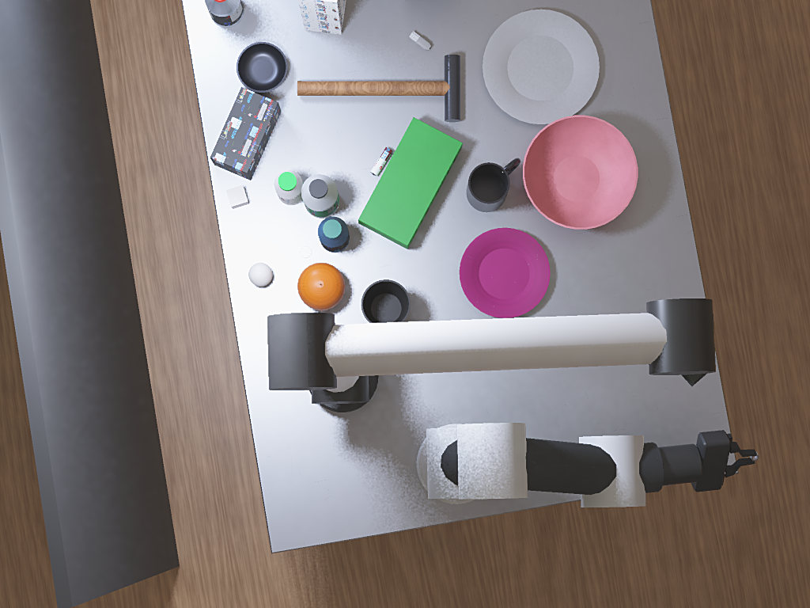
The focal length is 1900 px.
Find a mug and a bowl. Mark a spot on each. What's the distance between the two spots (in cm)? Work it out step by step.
Mug: pixel (490, 185), depth ≈ 319.1 cm
Bowl: pixel (580, 172), depth ≈ 319.3 cm
Gap across the image ≈ 15.3 cm
Depth gap = 319.3 − 319.1 = 0.2 cm
Distance = √(gap across the image² + depth gap²) = √(15.3² + 0.2²) = 15.3 cm
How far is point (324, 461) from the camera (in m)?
3.152
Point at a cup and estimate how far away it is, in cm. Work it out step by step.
Pixel: (385, 302)
Opposite edges: (360, 302), (409, 300)
Size in the image = √((409 − 360)² + (302 − 300)²) = 49 px
Real size ≈ 8.1 cm
Depth = focal length × real size ÷ size in the image = 1900 × 8.1 ÷ 49 = 314.1 cm
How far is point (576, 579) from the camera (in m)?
3.771
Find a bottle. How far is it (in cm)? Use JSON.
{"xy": [289, 187], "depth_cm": 307.6}
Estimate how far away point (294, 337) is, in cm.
249.6
